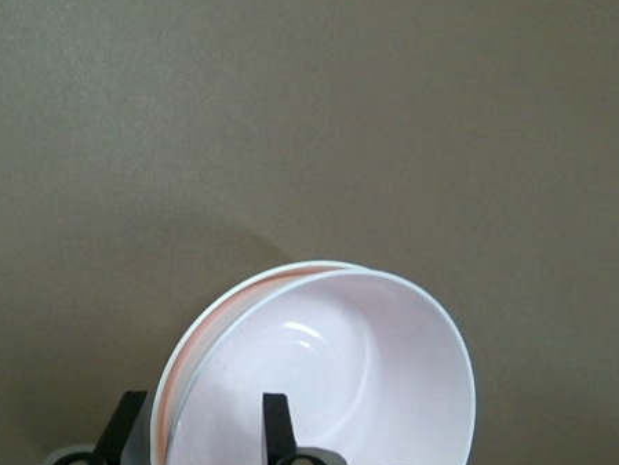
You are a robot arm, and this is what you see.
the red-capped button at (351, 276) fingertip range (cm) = not in view
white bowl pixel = (206, 345)
